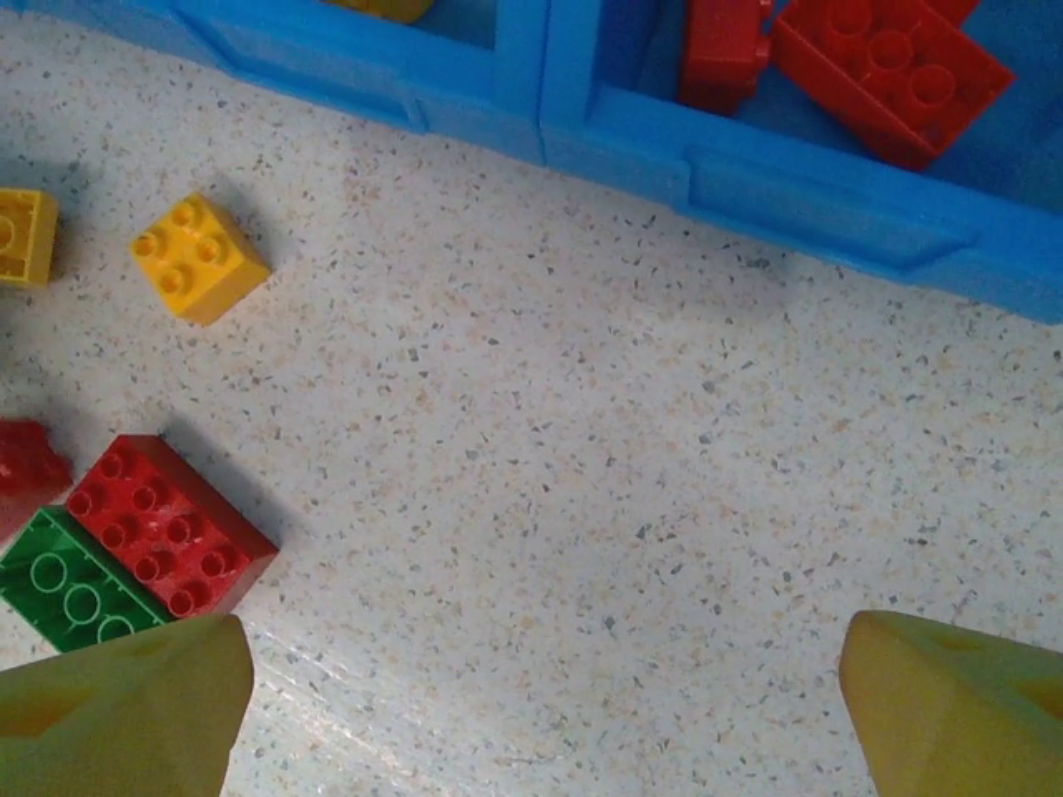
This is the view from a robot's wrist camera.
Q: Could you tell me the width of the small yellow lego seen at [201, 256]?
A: Around 1.3 inches
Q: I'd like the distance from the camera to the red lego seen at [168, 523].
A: Around 8.2 inches
